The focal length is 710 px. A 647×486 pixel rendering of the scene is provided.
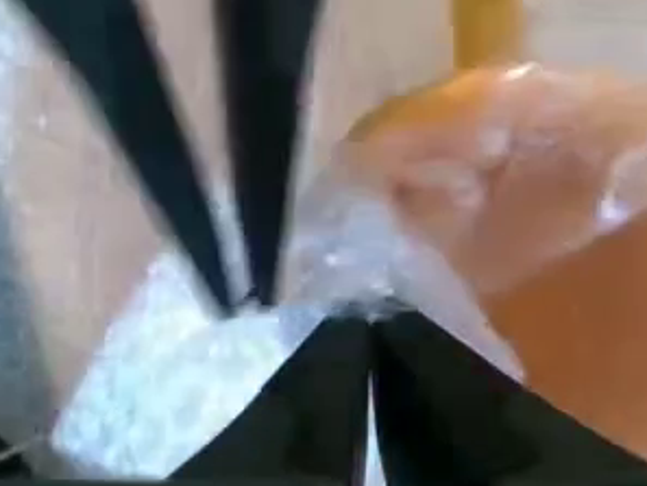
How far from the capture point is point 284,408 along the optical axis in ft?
0.227

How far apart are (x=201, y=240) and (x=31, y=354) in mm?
160

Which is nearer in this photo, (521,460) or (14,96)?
(521,460)

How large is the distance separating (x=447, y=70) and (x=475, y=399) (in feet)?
0.564

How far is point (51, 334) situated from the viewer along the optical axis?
239mm

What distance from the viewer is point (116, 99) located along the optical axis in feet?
0.325

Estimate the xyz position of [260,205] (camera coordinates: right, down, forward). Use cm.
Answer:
(-1.0, -0.6, 11.2)

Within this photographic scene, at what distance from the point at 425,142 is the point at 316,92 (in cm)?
9.4

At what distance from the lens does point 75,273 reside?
0.787ft

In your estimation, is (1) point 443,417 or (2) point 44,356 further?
(2) point 44,356

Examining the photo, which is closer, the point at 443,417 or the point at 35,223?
the point at 443,417

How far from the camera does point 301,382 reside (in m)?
0.076

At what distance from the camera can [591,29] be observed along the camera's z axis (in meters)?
0.221

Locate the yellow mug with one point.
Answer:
[595, 253]

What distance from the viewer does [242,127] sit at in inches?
4.18

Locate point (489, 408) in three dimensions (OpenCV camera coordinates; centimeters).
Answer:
(1.6, 1.6, 7.0)

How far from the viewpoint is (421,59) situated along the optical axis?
0.748 feet
